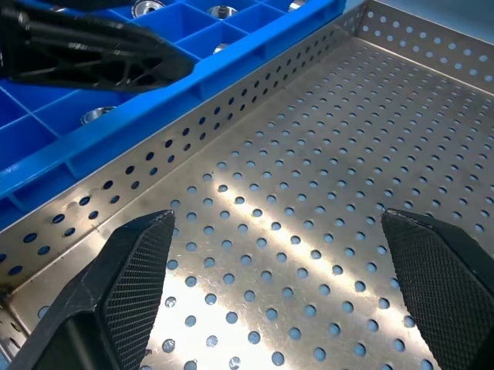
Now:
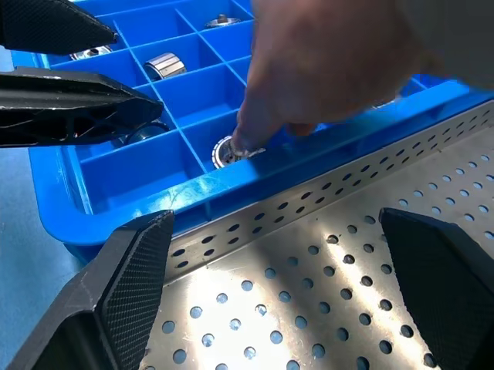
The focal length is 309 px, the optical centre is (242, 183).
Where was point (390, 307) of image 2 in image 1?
[261, 214]
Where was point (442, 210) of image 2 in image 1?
[291, 132]
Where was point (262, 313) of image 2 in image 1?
hidden
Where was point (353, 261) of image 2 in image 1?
[226, 189]
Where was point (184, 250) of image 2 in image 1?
[64, 215]
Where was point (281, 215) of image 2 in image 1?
[153, 166]
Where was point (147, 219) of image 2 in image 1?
on the gripper
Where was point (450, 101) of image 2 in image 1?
[269, 41]
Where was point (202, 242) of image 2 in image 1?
[81, 204]
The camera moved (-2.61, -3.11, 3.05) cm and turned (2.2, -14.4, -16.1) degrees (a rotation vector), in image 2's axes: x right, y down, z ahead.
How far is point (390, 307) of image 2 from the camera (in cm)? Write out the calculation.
Same point in image 1: (261, 214)
Lens distortion: small
Corrected for the turn = (261, 214) rotated by (-2.2, 14.4, 16.1) degrees = (329, 243)
Disparity in y = 243 - 307 = -64 px
Pixels from centre = 243 - 183 = 60 px
Depth = (focal length * move down - pixels from centre * move ahead) / disparity = (309 * (-3.11) - 60 * 3.05) / (-64) = (-960.99 - 183) / (-64) = -1143.99 / (-64) = 17.9 cm
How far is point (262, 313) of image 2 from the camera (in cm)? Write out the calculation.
Same point in image 1: hidden, so can't triangulate
Depth ≈ 16.6 cm
